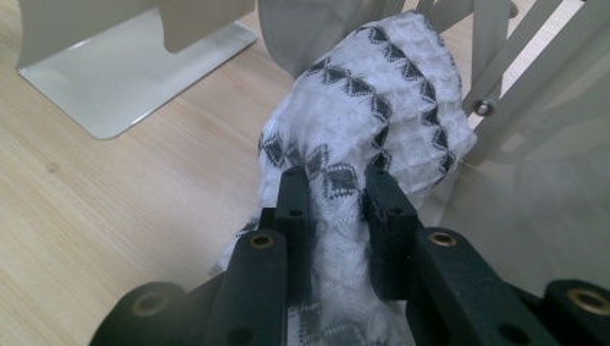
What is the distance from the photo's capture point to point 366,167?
97 mm

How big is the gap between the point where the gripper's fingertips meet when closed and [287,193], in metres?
0.031

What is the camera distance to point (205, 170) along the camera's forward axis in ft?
0.571

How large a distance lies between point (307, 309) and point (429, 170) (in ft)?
0.219

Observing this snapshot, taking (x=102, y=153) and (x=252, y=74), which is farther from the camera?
(x=252, y=74)

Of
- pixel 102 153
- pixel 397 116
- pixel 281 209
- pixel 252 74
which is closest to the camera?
pixel 281 209

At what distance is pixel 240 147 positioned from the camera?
18.5 cm

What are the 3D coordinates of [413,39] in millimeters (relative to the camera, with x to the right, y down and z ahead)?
(40, -49, 115)

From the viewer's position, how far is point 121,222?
6.05 inches

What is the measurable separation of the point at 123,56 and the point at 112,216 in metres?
0.119

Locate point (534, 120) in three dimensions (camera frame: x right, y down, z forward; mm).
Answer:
(113, -26, 153)

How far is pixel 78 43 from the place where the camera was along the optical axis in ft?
0.699

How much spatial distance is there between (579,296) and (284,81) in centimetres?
19.3

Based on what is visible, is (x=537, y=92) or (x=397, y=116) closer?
(x=397, y=116)

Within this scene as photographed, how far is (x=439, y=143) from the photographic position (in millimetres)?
113

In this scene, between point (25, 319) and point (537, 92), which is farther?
point (537, 92)

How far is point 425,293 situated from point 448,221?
119 millimetres

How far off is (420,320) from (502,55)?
0.133 m

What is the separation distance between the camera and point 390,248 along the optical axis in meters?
0.075

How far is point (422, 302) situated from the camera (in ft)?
0.227

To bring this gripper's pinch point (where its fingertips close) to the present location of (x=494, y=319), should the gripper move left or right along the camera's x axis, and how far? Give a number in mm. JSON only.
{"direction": "right", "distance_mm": 21}

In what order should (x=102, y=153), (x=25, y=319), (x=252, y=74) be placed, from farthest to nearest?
(x=252, y=74), (x=102, y=153), (x=25, y=319)

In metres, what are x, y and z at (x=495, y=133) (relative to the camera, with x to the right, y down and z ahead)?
(0.106, -0.022, 0.172)

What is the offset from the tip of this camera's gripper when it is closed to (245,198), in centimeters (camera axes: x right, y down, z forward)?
(-4.1, 0.7, 5.6)

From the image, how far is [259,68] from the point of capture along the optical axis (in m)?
0.221

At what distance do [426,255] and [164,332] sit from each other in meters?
0.051

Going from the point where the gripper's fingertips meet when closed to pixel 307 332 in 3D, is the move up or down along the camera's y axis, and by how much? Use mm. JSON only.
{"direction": "down", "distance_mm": 34}
